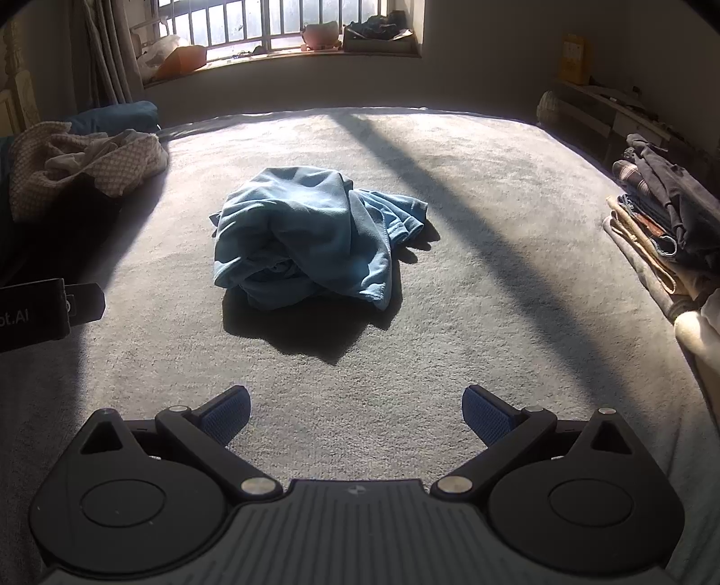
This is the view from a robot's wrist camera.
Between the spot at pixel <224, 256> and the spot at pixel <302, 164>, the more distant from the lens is the spot at pixel <302, 164>.
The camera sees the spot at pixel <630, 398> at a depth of 25.4 cm.
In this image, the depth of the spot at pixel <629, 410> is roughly 24.5 cm.
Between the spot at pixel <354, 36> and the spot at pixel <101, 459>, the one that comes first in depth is the spot at pixel <101, 459>.
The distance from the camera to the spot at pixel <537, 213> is 47.2 cm.
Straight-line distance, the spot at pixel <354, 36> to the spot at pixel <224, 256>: 162.6 cm.
